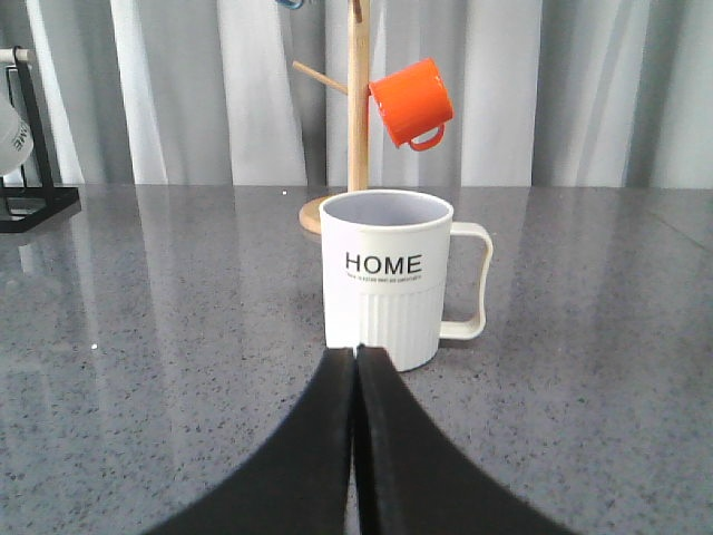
With fake shallow focus locked on the nearest part of the scene, which of the orange mug or the cup would look softer?
=> the orange mug
Which statement about distance from the camera is true: the cup is nearer or the wooden mug tree is nearer?
=> the cup is nearer
